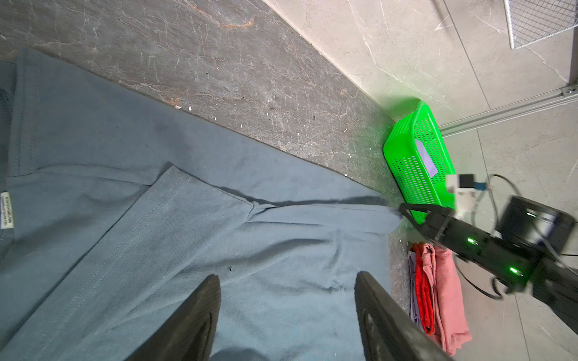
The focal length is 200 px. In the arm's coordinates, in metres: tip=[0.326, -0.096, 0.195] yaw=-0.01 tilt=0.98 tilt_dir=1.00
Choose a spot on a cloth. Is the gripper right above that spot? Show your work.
Cloth: at (153, 201)
Spot straight below the gripper: (187, 262)
Error right in the picture ≈ -0.043 m
Error up in the picture ≈ 0.061 m
Picture right, in the arm's axes = (cos(yaw), sin(yaw)) = (cos(-0.01), sin(-0.01)) = (1.000, -0.010)
Picture up, in the arm's axes = (-sin(yaw), cos(yaw)) = (0.010, 1.000)
Move = error right · picture right + error up · picture up = -0.043 · (1.000, -0.010) + 0.061 · (0.010, 1.000) = (-0.042, 0.061) m
Goal = tip + move = (0.326, -0.096) + (-0.042, 0.061) = (0.284, -0.035) m
Distance to move = √((-0.042)² + 0.061²) = 0.074 m
Lined up (within 0.02 m)? 0.074 ≥ 0.02, so no
